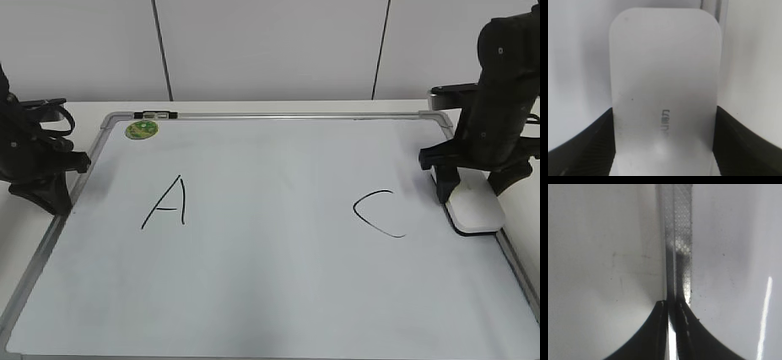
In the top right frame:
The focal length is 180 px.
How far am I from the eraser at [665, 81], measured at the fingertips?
0.035 m

